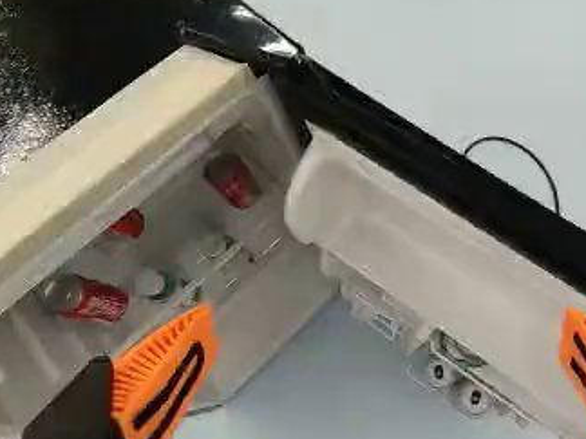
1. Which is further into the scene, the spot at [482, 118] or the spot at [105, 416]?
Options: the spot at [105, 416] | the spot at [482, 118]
the spot at [482, 118]
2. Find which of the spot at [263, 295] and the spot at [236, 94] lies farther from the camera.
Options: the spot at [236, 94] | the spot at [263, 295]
the spot at [263, 295]
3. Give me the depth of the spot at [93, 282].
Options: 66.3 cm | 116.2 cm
66.3 cm
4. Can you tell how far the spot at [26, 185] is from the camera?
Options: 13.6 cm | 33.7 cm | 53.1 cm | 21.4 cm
33.7 cm
